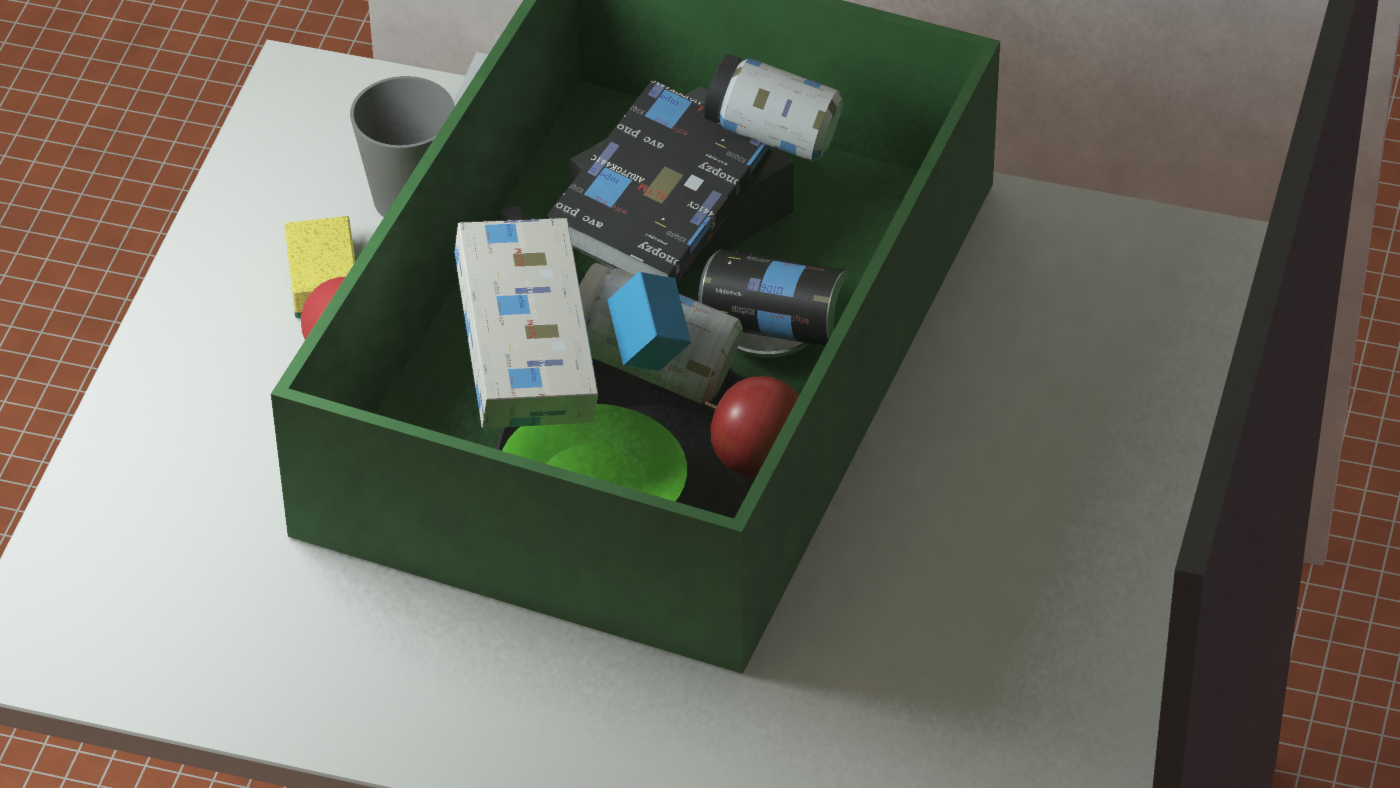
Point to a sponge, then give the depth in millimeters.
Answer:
(317, 254), 3775 millimeters

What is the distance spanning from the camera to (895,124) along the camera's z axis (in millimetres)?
3852

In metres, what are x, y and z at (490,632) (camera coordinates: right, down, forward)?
(-0.168, 0.191, 3.528)

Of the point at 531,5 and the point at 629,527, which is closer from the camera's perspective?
the point at 629,527

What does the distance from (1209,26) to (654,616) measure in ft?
3.068

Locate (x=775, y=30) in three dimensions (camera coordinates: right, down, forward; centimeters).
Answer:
(6.6, -31.6, 382.9)

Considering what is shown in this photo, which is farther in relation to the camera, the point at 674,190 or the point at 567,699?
the point at 674,190

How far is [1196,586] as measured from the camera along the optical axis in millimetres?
2981

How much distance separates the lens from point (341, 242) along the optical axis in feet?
12.416

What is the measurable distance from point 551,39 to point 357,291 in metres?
0.398

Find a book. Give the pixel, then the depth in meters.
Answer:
(659, 186), 3.726 meters

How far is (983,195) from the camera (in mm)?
3849

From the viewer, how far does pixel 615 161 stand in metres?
3.740

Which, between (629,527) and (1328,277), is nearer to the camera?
(629,527)

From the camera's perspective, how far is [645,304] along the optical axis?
138.91 inches

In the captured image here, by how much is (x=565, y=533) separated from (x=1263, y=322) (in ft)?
2.036

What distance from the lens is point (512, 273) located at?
3.560 meters

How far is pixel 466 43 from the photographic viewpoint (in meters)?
4.355

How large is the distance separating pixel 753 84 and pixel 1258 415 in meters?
0.691
